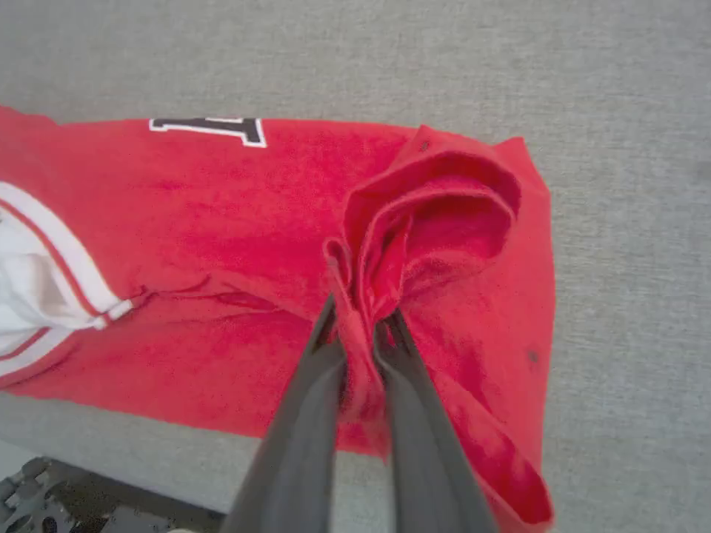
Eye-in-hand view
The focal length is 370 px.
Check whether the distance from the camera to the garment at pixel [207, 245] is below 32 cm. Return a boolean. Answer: true
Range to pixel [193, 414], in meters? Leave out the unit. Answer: 0.165
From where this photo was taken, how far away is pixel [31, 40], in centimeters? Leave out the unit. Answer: 22.3
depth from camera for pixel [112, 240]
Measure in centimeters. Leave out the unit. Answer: 16.4
